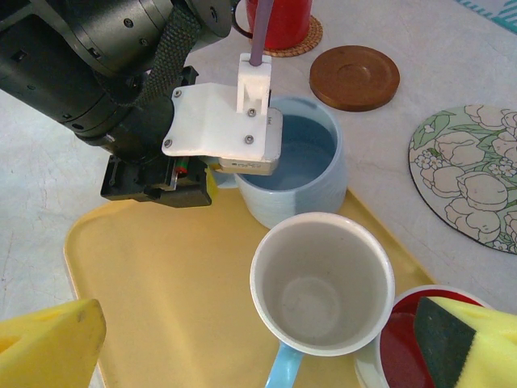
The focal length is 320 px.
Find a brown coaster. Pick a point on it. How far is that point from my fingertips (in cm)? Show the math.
Where the fingertips would meet: at (259, 314), depth ≈ 9.3 cm
Brown coaster: at (354, 78), depth ≈ 39.6 cm
Forward = object depth − fingertip depth = 39.6 − 9.3 = 30.3 cm
Right of the fingertips ≈ 12.3 cm
Down from the fingertips ≈ -18.1 cm
Total distance = √(forward² + right² + down²) = √(30.3² + 12.3² + (-18.1)²) = 37.4 cm
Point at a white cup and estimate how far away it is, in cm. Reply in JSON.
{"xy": [321, 280], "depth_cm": 27.4}
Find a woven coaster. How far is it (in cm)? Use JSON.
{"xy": [315, 34], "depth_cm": 45.0}
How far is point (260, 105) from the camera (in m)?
0.195
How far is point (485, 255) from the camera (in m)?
0.285
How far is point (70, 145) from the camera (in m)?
0.388
